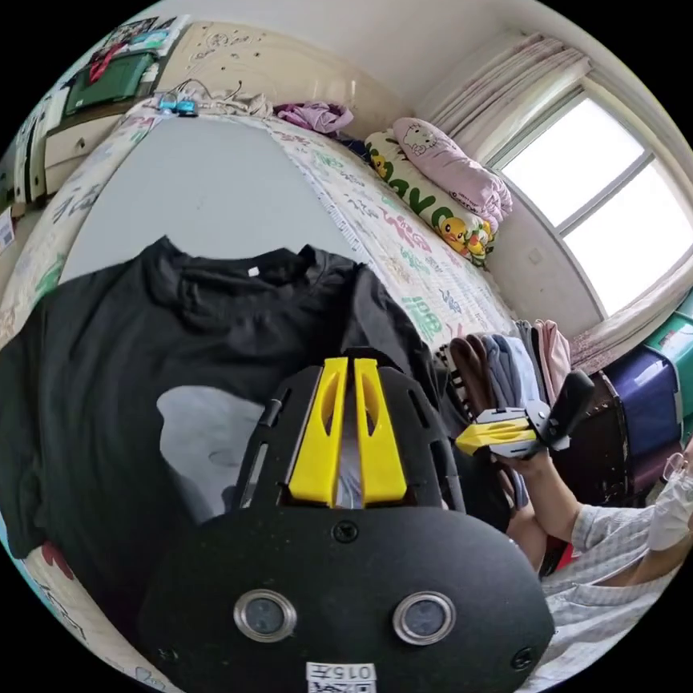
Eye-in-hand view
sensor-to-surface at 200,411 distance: 17 cm
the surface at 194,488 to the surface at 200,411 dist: 7 cm
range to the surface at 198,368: 19 cm
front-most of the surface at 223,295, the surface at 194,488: the surface at 194,488
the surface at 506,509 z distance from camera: 31 cm
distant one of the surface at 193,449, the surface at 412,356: the surface at 412,356
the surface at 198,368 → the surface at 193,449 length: 7 cm
